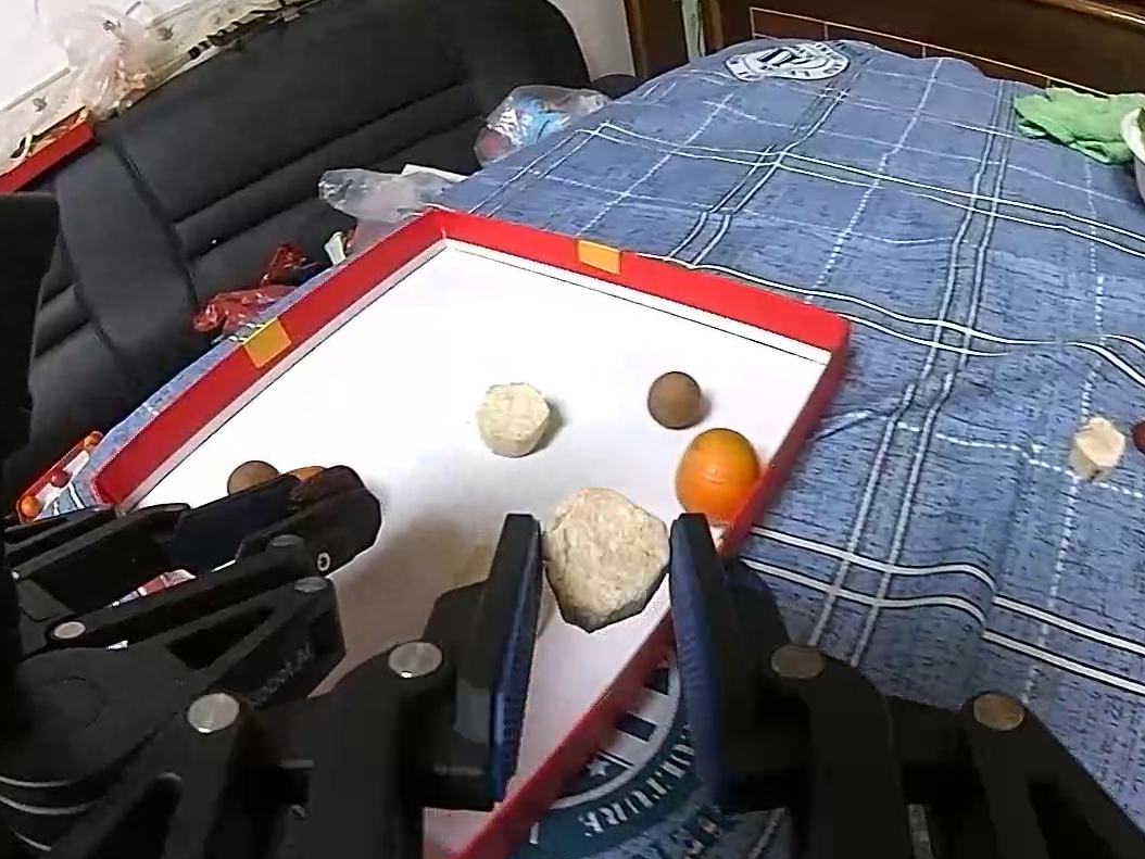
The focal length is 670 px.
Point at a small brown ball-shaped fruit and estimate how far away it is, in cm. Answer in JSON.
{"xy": [676, 400], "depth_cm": 26.2}
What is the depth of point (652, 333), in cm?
32.0
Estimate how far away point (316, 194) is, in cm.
106.4
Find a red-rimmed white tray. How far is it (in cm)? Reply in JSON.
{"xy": [375, 370], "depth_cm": 32.9}
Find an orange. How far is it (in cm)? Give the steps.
Position in the image: (718, 468)
Opposite edges: (681, 458), (752, 487)
Apparent size = sqrt((752 - 681)**2 + (487 - 458)**2) = 77 px
Physical size ~ 2.6 cm
Depth = focal length * physical size / apparent size = 670 * 2.6 / 77 = 22.6 cm
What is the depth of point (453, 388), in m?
0.31
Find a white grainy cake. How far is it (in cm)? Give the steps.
Position in the image: (604, 546)
Opposite edges: (568, 621), (629, 501)
Apparent size = sqrt((629 - 568)**2 + (621 - 501)**2) = 135 px
Physical size ~ 2.4 cm
Depth = focal length * physical size / apparent size = 670 * 2.4 / 135 = 11.9 cm
